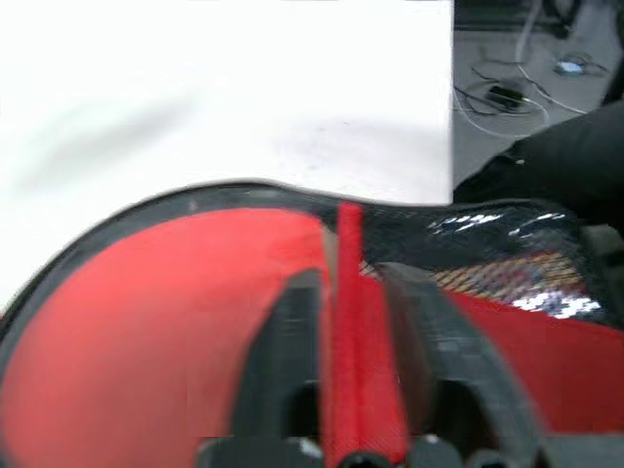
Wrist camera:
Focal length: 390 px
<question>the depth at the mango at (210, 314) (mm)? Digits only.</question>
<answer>not in view</answer>
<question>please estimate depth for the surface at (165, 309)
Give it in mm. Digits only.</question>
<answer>119</answer>
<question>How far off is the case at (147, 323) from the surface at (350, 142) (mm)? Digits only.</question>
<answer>221</answer>
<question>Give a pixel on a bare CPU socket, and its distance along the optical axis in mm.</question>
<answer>no bare CPU socket visible</answer>
